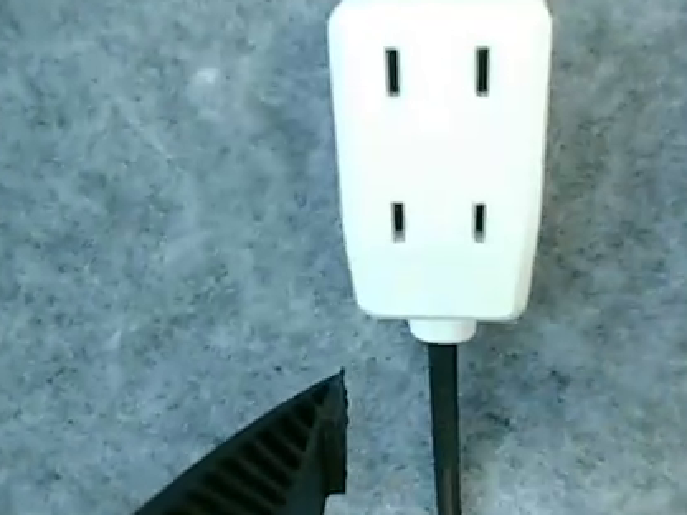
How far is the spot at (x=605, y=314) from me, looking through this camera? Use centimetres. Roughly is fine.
17 centimetres

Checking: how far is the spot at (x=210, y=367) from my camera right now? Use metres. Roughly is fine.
0.19 metres

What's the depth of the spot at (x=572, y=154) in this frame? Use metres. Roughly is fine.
0.16 metres

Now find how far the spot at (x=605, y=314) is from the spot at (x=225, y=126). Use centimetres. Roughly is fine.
10 centimetres

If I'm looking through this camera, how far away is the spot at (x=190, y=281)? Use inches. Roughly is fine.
7 inches

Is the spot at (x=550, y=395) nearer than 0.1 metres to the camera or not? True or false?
False

